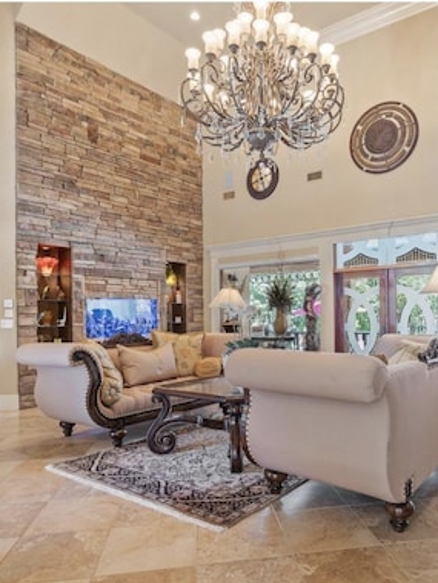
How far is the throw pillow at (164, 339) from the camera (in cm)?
506.6
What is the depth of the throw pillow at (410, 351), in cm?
267.0
